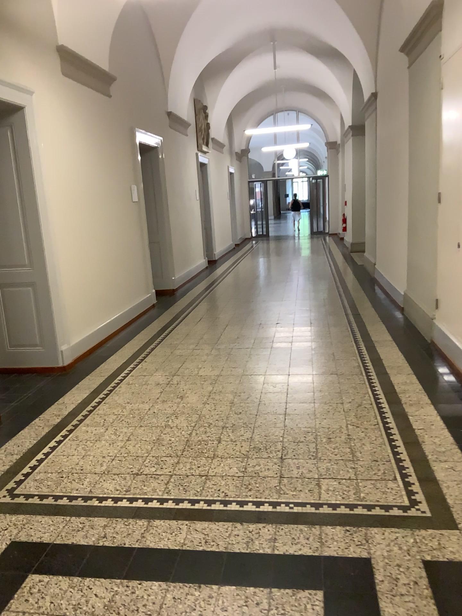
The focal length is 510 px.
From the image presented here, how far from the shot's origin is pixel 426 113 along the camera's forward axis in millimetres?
4812

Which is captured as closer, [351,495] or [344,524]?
[344,524]

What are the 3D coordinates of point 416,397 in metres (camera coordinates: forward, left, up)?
(3.65, -1.31, -0.65)

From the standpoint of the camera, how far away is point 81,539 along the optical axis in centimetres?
232

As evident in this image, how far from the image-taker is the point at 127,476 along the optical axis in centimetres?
284

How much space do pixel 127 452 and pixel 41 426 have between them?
2.76 ft

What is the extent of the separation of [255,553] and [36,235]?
11.2ft

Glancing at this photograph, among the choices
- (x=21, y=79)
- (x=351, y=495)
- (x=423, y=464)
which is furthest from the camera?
(x=21, y=79)

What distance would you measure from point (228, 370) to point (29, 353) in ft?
6.21

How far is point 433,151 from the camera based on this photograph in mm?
4578

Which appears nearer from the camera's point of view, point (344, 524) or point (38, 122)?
point (344, 524)

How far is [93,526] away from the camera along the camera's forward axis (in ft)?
7.88

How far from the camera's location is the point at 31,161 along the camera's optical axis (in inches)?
175

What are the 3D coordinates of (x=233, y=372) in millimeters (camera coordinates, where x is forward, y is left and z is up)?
(4426, -13, -578)

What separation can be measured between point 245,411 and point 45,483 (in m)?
1.40

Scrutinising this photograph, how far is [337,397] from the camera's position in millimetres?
3775

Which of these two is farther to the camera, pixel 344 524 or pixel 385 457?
pixel 385 457

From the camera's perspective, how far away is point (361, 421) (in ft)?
11.0

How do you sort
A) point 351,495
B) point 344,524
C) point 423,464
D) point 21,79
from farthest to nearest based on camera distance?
1. point 21,79
2. point 423,464
3. point 351,495
4. point 344,524

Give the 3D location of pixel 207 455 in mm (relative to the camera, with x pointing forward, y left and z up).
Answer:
(3033, 148, -881)

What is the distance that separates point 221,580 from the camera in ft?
6.63

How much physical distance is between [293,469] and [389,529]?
665 millimetres

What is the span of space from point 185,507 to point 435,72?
4.21m
